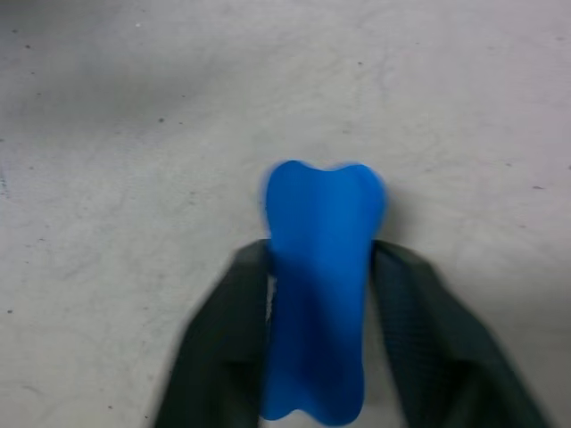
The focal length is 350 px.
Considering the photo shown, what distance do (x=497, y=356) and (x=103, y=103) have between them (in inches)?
5.80

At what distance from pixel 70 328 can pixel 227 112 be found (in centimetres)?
9.3

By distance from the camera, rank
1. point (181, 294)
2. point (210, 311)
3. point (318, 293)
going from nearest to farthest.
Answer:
point (210, 311), point (318, 293), point (181, 294)

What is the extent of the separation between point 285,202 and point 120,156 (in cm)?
7.3

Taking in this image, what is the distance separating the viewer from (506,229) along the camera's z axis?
0.110 meters

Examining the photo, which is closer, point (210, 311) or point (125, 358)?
point (210, 311)

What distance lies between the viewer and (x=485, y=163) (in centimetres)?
11.5

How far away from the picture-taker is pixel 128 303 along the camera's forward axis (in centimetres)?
11.9

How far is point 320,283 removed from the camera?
3.60 inches

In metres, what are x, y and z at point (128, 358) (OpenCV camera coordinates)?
(-0.050, 0.048, 0.115)

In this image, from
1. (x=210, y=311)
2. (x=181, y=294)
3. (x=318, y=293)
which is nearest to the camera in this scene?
(x=210, y=311)

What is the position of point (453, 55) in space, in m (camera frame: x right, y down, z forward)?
(0.062, -0.057, 0.125)

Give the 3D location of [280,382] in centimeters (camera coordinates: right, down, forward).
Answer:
(0.0, 4.2, 8.7)

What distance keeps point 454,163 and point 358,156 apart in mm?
32

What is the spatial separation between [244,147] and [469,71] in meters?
0.084

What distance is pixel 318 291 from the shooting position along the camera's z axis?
91mm

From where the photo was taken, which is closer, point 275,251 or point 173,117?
point 275,251

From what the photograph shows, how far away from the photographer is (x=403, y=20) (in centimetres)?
13.0

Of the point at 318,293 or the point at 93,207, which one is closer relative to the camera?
the point at 318,293

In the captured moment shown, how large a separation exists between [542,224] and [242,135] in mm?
103

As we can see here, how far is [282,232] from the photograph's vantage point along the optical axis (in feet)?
0.310

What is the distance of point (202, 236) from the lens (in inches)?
4.79

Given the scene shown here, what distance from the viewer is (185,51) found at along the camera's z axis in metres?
0.136
